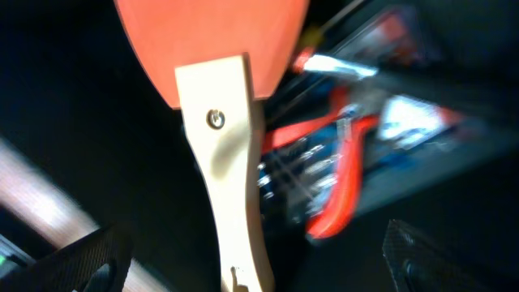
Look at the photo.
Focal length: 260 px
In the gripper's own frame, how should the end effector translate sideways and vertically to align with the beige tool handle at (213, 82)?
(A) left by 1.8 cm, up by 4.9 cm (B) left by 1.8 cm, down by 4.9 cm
(A) left by 1.8 cm, up by 4.9 cm

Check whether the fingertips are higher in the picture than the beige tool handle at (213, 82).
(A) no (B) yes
(A) no

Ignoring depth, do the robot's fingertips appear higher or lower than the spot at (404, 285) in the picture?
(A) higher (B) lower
(A) higher

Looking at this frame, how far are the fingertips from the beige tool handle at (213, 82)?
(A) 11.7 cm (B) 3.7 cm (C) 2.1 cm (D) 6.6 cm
(D) 6.6 cm

